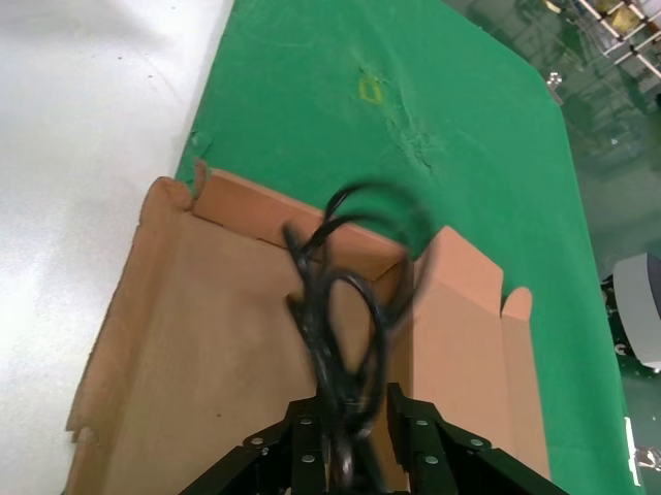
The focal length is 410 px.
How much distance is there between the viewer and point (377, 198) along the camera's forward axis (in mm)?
419

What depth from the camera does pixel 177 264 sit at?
291 millimetres

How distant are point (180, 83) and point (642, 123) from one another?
4.462 meters

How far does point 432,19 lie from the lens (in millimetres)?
626

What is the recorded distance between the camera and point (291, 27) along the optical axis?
1.487ft

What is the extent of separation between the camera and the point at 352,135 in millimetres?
436

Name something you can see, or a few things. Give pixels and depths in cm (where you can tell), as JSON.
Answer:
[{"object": "bare box floor", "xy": [208, 341], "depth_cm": 28.3}, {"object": "cord", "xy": [341, 310]}]

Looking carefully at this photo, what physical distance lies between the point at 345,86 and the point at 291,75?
0.069m

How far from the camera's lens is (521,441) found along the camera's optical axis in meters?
0.398

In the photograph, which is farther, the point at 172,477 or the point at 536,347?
the point at 536,347

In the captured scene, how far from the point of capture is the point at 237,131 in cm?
36.4

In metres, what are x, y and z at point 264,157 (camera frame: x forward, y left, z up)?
(0.369, 0.062, 0.085)

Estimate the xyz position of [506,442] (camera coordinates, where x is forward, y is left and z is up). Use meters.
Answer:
(0.384, -0.167, -0.185)

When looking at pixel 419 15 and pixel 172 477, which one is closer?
pixel 172 477

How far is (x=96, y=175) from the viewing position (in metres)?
0.293

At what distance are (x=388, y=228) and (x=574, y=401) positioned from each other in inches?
11.90

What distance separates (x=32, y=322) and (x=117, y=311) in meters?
0.062

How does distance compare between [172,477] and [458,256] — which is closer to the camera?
[172,477]
